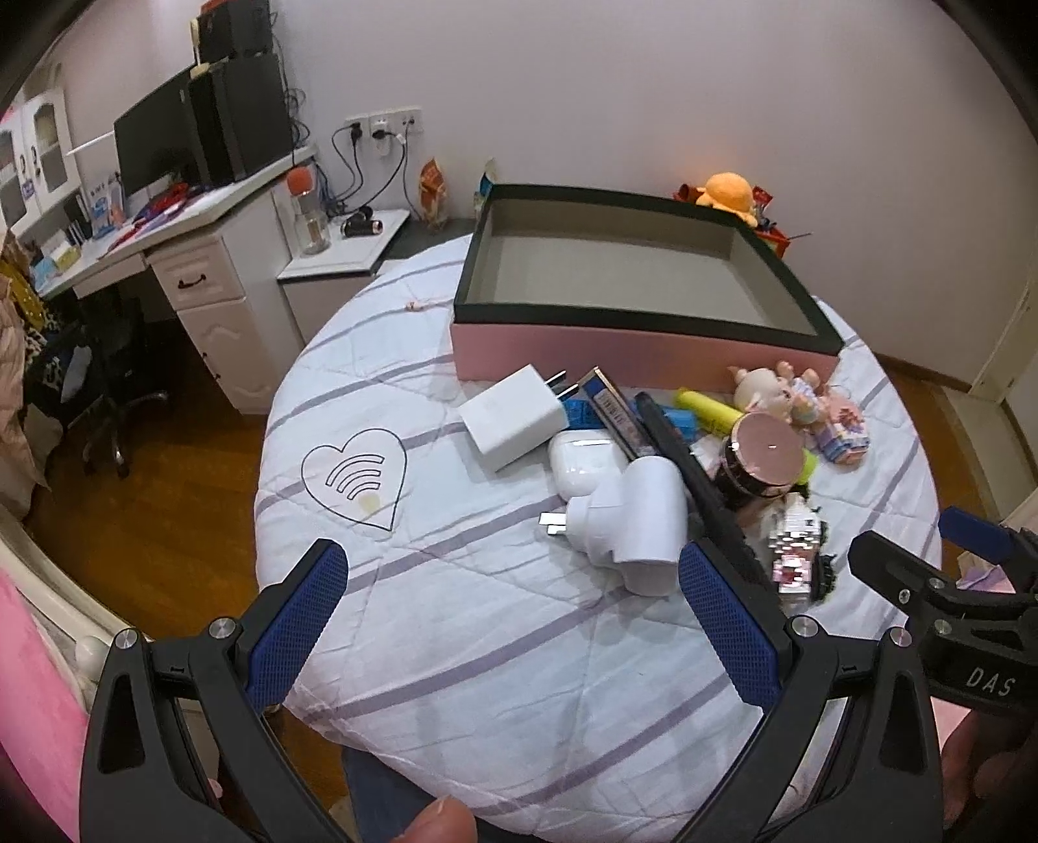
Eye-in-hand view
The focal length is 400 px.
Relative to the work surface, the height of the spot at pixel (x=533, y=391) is one inch.
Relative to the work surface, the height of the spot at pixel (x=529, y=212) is one inch.
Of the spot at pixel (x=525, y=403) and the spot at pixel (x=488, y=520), the spot at pixel (x=488, y=520) is lower.
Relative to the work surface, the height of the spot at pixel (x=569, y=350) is one inch.
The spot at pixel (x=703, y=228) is one inch above the work surface.
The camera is seven inches above the work surface.
